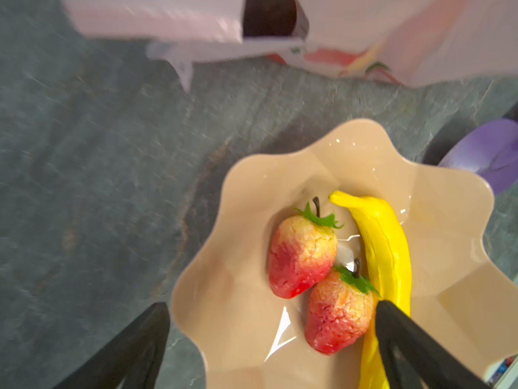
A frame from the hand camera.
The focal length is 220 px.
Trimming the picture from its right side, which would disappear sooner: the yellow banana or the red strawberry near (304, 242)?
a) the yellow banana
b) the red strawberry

a

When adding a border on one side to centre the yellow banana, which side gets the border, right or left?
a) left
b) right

b

